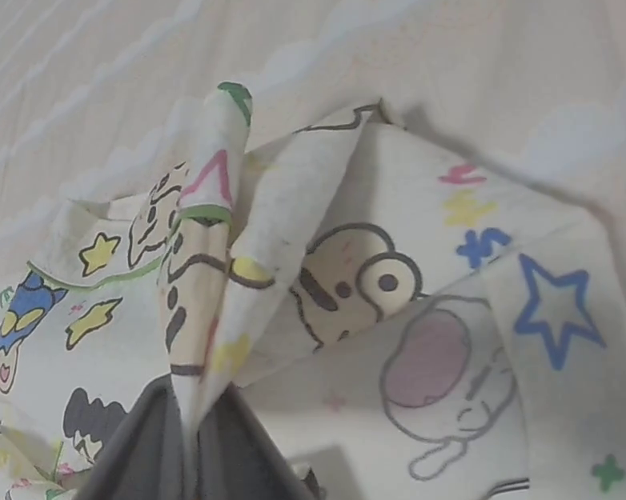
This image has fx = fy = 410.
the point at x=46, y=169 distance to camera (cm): 23.7
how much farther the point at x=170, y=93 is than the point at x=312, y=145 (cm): 7.4
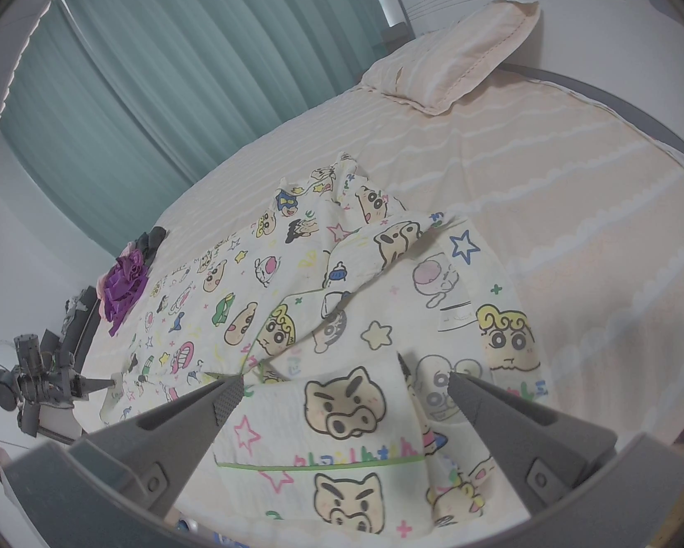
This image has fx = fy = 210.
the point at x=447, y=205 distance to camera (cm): 19.5
